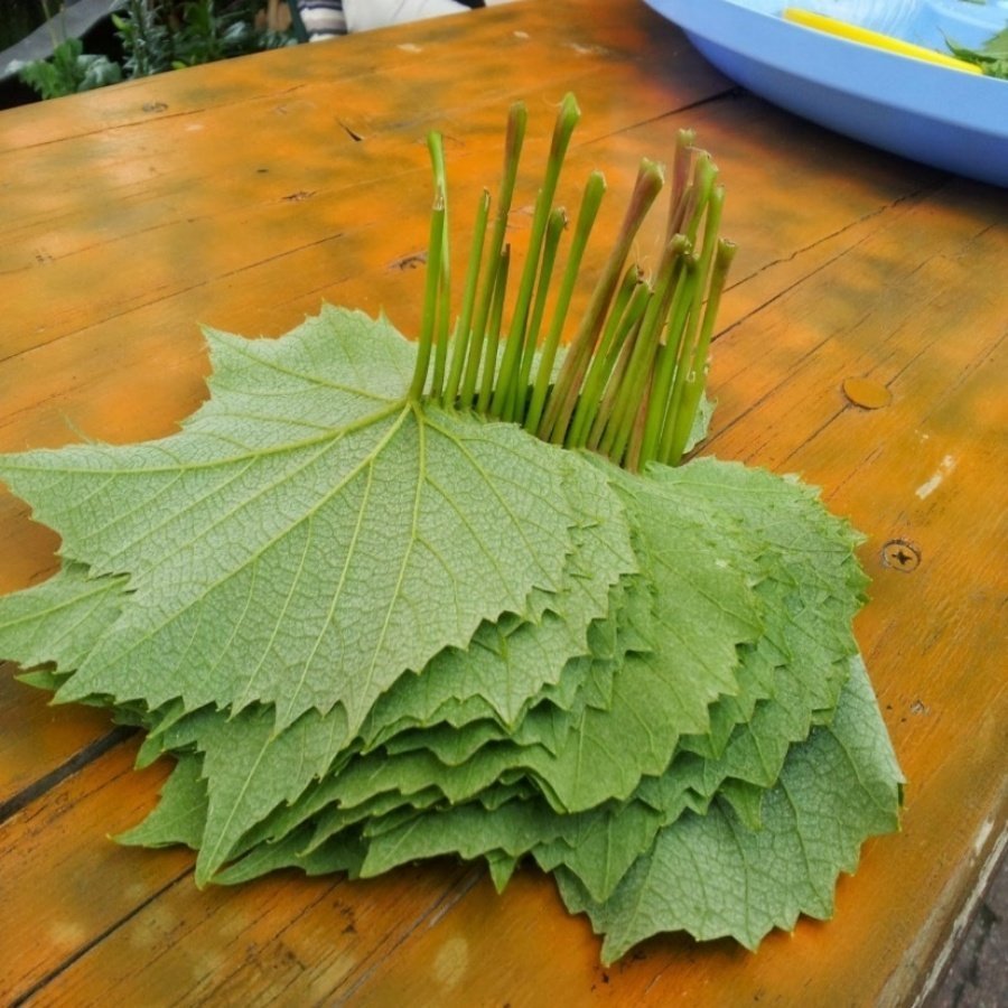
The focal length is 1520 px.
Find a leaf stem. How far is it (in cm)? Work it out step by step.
Pixel: (534, 254)
Opposite edges: (496, 416), (570, 95)
Size in the image = sqrt((570 - 496)**2 + (416 - 95)**2) = 329 px
Physical size ~ 7.5 cm
Distance from the camera = focal length * physical size / size in the image = 1520 * 7.5 / 329 = 34.7 cm
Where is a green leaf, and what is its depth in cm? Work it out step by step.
Pixel: (766, 857)
Opposite edges: (605, 951), (890, 756)
Size in the image = sqrt((890 - 605)**2 + (951 - 756)**2) = 345 px
Physical size ~ 7.5 cm
Distance from the camera = focal length * physical size / size in the image = 1520 * 7.5 / 345 = 33.0 cm
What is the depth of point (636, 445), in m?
0.387
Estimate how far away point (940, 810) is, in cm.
35.8
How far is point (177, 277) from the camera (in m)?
0.506
